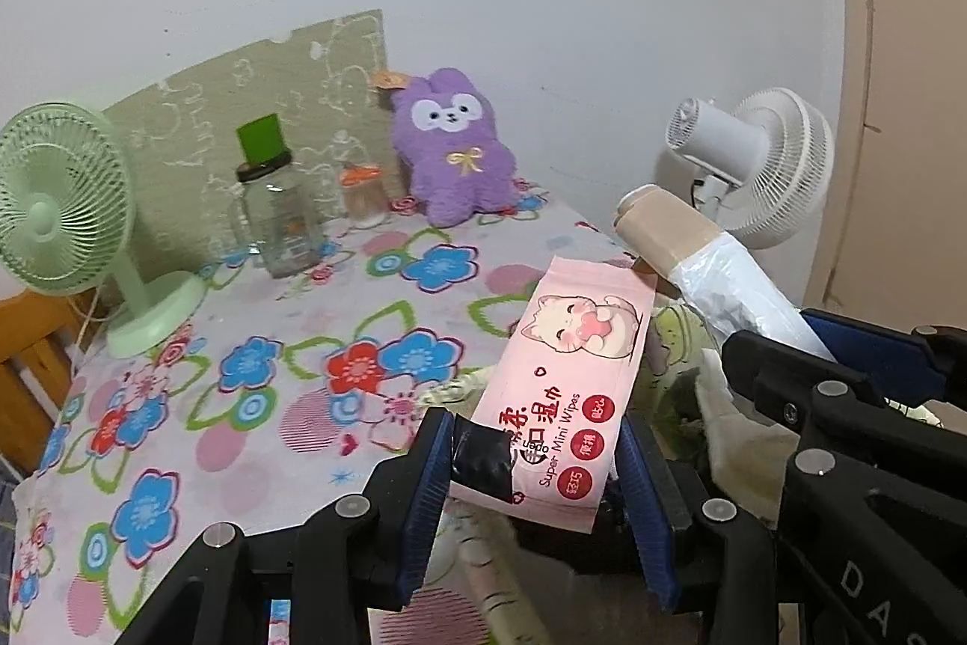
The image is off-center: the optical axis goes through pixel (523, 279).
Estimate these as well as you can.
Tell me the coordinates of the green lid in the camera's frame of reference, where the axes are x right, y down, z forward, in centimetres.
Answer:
(-29.6, -17.5, 41.9)
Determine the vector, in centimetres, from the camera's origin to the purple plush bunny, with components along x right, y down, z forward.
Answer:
(-9.6, -17.9, 52.9)
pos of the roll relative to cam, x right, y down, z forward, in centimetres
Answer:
(5.5, -1.3, 13.8)
